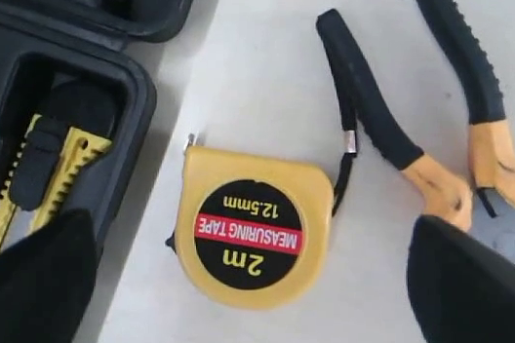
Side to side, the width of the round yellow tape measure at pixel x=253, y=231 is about 6 centimeters.
